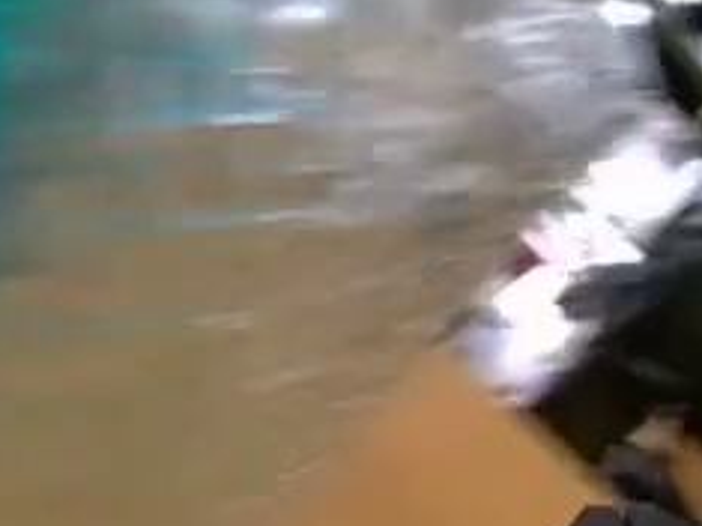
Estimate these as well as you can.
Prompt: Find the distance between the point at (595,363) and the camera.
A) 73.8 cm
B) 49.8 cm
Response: B)

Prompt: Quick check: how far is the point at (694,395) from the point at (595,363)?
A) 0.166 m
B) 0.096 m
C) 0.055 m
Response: C)

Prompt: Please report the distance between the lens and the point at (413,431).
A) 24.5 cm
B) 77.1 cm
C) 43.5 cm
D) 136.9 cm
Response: A)

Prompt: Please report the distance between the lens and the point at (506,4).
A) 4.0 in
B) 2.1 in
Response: A)

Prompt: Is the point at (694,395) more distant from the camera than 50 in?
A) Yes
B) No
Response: B)

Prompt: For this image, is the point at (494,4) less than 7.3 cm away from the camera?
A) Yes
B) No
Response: B)

